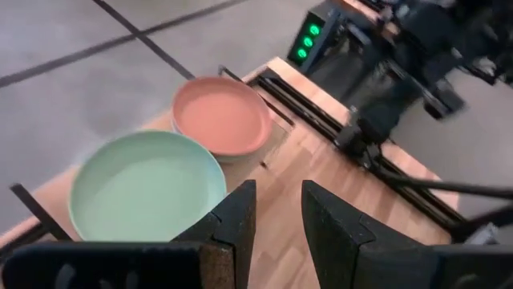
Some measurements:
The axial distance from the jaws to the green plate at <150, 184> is 24.1 cm.
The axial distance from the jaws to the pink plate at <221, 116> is 39.6 cm.
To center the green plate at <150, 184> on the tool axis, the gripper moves 17.0 cm to the left and 12.6 cm down.
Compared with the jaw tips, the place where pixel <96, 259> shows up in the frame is lower.
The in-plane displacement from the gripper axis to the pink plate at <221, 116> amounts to 8.3 cm to the left and 6.1 cm down.
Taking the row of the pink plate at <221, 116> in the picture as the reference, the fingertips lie below it.
